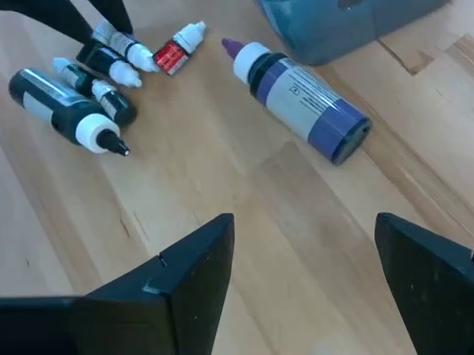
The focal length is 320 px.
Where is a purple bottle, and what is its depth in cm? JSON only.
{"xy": [298, 99], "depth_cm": 19.2}
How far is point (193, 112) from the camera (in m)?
0.247
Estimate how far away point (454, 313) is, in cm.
7.2
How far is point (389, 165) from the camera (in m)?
0.204
